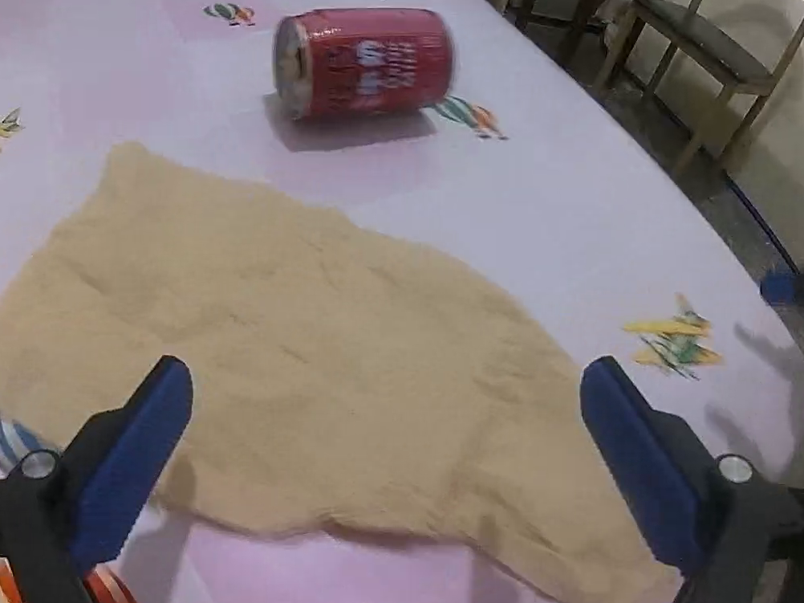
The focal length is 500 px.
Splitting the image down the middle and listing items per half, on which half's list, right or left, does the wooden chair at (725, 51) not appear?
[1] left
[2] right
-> [1]
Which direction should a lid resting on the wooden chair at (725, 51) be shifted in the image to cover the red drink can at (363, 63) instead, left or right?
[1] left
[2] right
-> [1]
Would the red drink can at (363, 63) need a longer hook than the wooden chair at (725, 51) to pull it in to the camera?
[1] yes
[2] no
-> [2]
